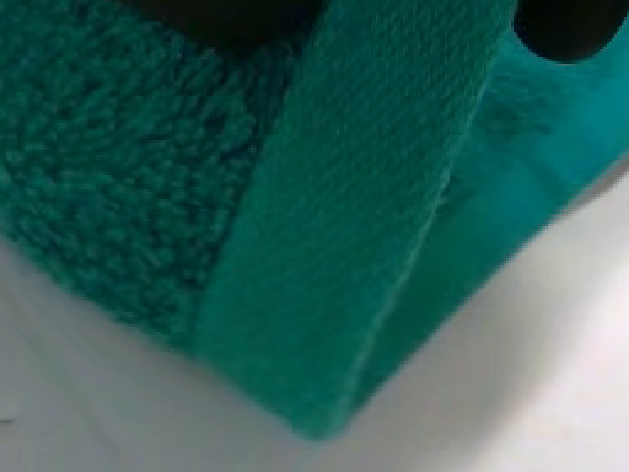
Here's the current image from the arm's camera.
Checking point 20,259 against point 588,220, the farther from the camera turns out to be point 588,220.
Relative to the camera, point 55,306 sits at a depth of 14.1 cm.
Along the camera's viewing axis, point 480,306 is 18.9 cm out.
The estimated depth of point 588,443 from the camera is 18.0 cm.
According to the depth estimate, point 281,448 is 14.6 cm from the camera.
